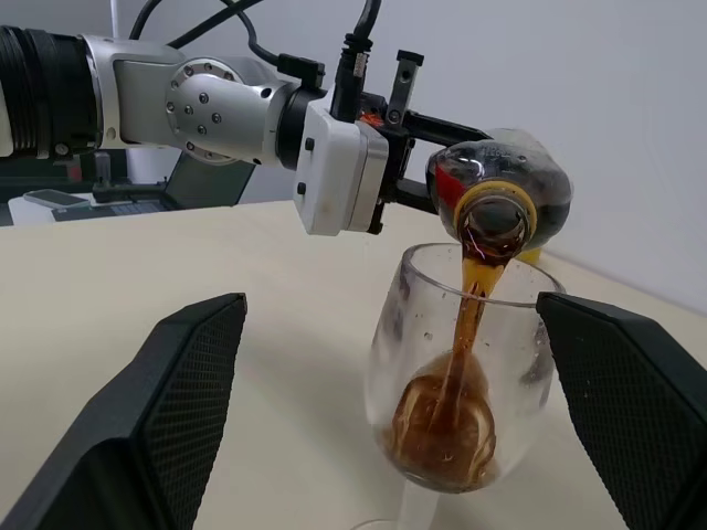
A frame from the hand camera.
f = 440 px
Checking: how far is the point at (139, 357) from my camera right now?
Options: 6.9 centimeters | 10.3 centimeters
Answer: 6.9 centimeters
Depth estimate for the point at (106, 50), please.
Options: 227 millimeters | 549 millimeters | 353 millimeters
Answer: 227 millimeters
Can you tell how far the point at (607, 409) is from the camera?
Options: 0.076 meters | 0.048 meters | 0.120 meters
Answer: 0.076 meters
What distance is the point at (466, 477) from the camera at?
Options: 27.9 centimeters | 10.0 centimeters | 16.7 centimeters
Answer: 16.7 centimeters
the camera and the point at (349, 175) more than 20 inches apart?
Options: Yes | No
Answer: No
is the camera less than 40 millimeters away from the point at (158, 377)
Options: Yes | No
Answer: No
